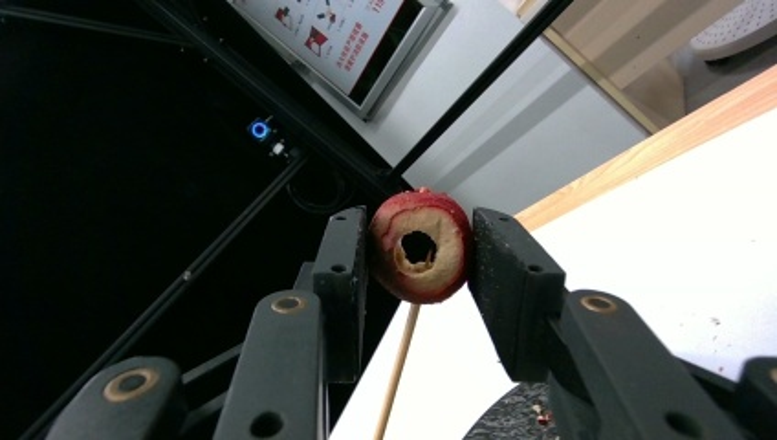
Am I right that the hollowed red fruit slice at 431,275 is wider than 1.1 cm?
(A) Yes
(B) No
A
